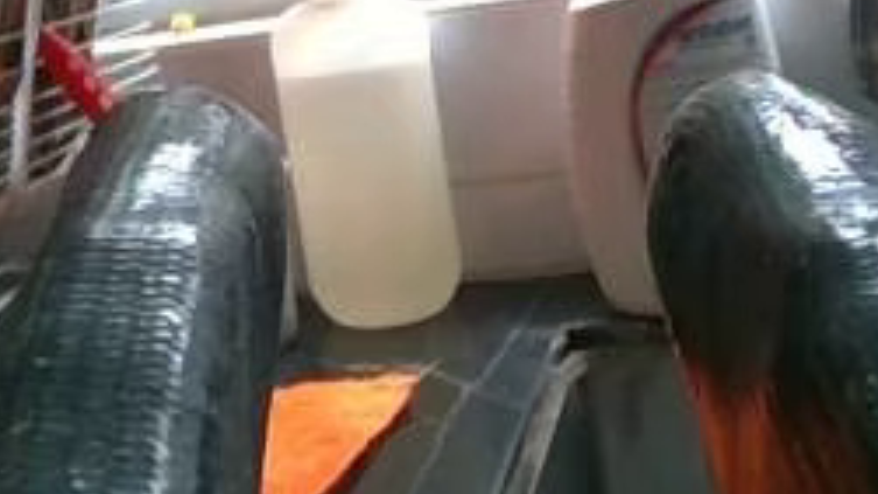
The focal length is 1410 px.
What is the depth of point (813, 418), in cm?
6.8
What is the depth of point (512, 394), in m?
0.510
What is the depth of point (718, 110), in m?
0.095
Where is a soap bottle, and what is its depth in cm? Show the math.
Pixel: (351, 43)
Opposite edges: (281, 102), (430, 81)
Size in pixels = √((430 - 281)² + (102 - 81)²) = 150 px
Physical size ≈ 6.4 cm
Distance = focal length × physical size / size in pixels = 1410 × 6.4 / 150 = 60.2 cm
